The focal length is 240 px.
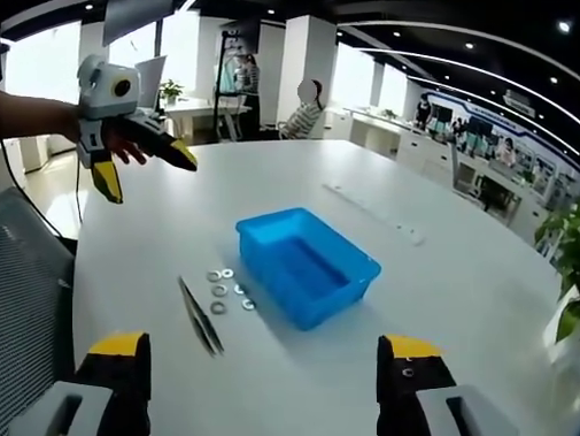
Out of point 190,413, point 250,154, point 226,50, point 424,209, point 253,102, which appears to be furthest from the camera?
point 253,102

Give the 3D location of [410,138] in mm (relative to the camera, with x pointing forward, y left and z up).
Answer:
(2371, -1356, 884)

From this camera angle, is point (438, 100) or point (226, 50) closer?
point (226, 50)

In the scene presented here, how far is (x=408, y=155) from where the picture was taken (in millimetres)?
2422

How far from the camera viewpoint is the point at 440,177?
7.096 feet

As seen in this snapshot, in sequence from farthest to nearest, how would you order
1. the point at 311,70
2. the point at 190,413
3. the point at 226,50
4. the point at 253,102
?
the point at 311,70, the point at 253,102, the point at 226,50, the point at 190,413

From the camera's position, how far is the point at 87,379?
5.1 centimetres

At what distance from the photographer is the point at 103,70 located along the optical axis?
0.178m

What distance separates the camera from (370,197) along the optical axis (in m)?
0.617

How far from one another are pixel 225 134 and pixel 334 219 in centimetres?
226.8

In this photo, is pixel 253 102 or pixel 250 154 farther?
pixel 253 102

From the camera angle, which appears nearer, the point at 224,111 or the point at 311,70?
the point at 224,111

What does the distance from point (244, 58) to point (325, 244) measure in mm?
2181

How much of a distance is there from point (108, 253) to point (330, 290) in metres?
0.332

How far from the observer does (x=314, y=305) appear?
0.220 m

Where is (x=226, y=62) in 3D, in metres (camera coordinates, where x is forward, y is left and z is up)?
(1.698, 0.497, 1.319)

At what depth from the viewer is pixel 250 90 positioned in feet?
6.913

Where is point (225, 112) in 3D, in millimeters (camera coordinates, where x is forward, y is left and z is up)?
(2194, 618, 1060)

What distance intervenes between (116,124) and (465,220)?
2.875 feet

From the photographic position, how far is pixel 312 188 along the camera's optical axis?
604mm

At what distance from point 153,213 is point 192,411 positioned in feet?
1.172

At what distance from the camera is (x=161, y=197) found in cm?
46.1

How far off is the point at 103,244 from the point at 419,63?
6767 mm
